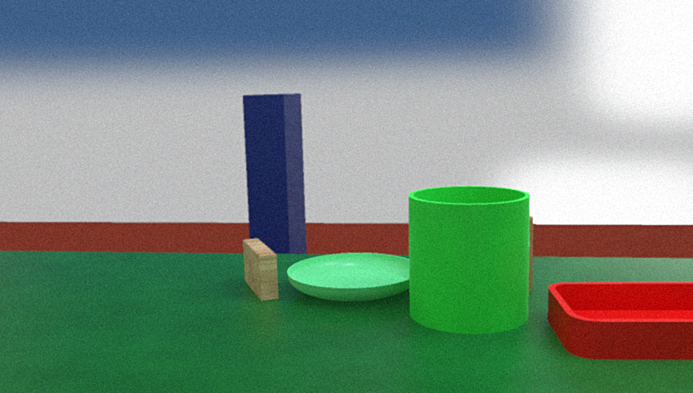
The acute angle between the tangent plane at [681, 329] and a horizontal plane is 90°.
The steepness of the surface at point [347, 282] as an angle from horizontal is 0°.
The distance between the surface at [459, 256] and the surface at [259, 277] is 0.161 metres.
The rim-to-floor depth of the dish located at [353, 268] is 0.012 metres.
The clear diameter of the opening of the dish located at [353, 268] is 0.103 metres.
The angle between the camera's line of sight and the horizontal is 9°.
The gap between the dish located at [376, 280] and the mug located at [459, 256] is 0.010 metres.
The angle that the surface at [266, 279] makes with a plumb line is 0°.
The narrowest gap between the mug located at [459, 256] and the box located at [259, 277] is 0.102 metres.
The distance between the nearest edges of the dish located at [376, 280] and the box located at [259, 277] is 0.010 metres.
